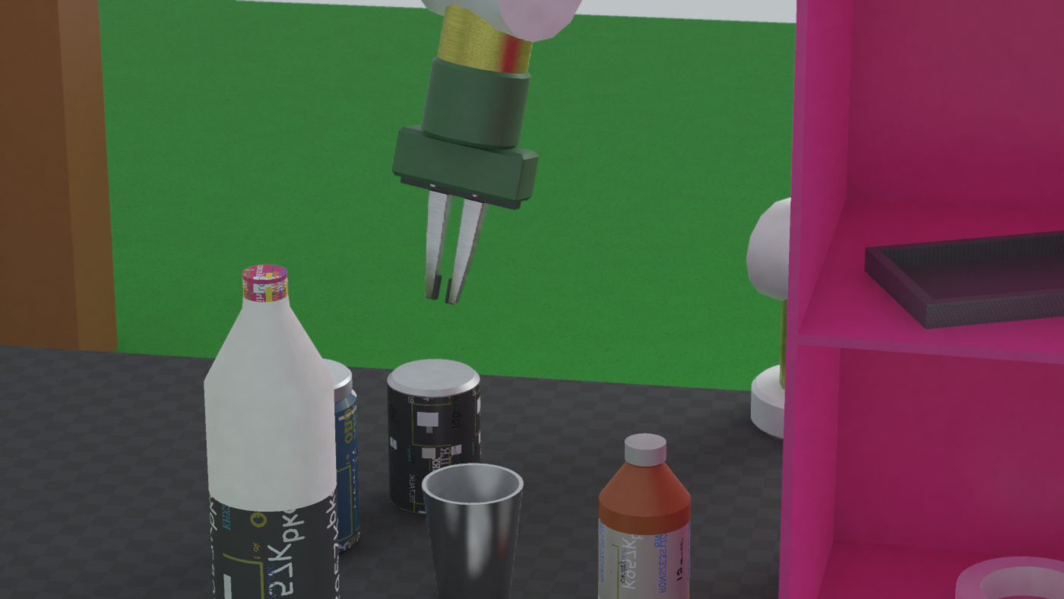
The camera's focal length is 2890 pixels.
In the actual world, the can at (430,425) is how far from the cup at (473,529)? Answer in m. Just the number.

0.19

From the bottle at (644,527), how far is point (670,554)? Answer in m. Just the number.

0.03

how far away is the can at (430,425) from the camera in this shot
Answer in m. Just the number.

2.28

